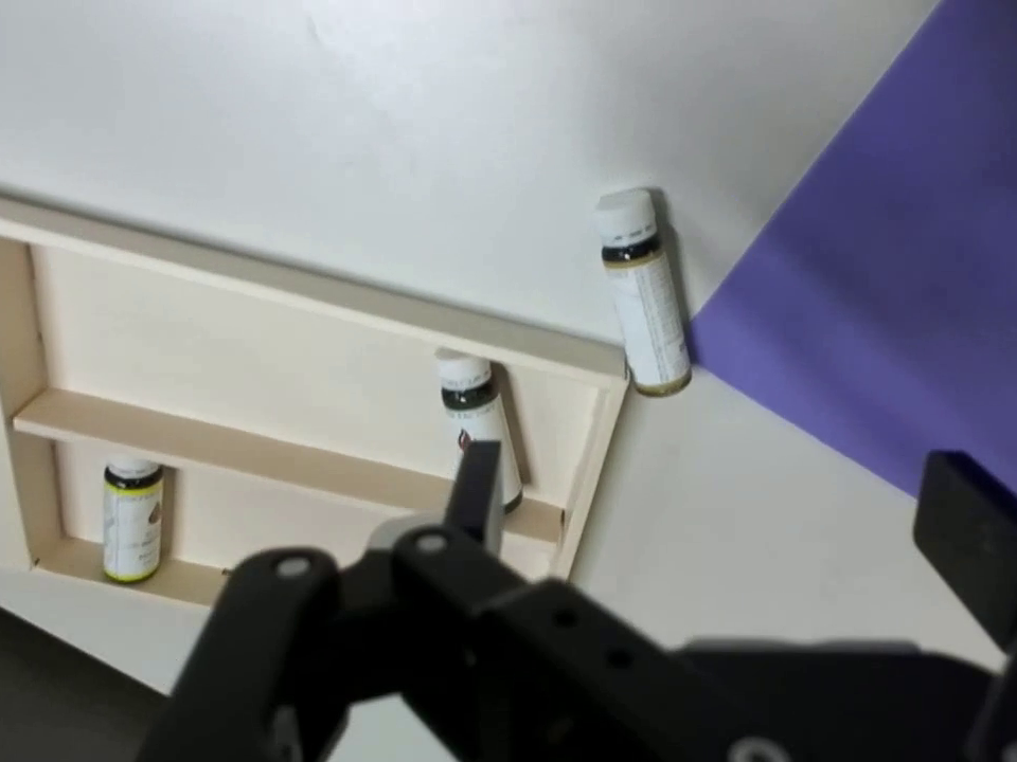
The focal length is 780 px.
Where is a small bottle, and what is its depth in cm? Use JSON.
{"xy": [624, 215], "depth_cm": 28.1}
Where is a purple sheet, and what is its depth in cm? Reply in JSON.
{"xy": [878, 321], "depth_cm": 31.3}
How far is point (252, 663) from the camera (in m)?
0.089
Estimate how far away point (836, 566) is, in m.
0.377
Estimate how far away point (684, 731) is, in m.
0.072
